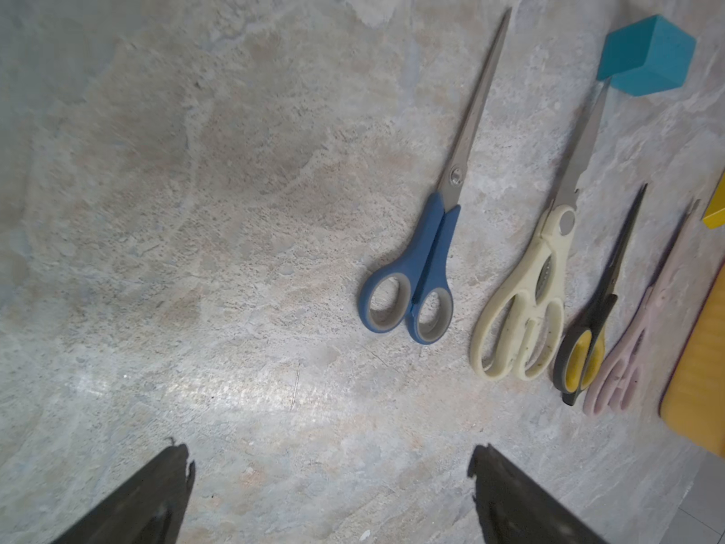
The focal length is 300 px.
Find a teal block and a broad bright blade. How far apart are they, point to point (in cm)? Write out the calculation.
Teal block: pixel (647, 55), depth ≈ 17.4 cm
Broad bright blade: pixel (566, 195), depth ≈ 20.2 cm
Gap in the image plane ≈ 7.2 cm
Depth gap = 20.2 - 17.4 = 2.8 cm
Total distance = sqrt(gap in the image plane^2 + depth gap^2) = sqrt(7.2^2 + 2.8^2) = 7.7 cm
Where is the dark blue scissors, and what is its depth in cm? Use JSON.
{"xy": [418, 269], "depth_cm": 16.7}
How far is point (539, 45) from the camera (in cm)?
17.3
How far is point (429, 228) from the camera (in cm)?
16.5
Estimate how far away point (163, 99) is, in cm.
11.3
